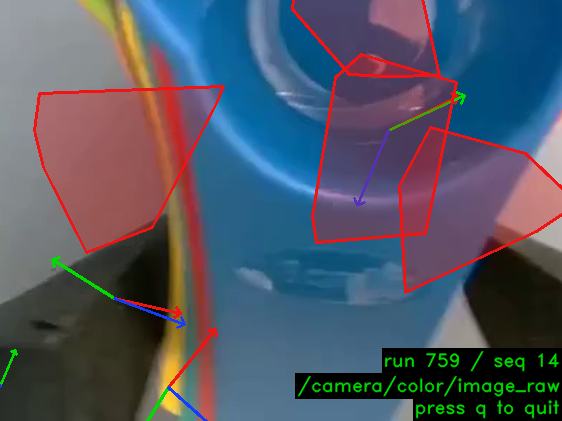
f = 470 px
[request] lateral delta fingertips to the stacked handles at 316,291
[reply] left by 0.5 cm
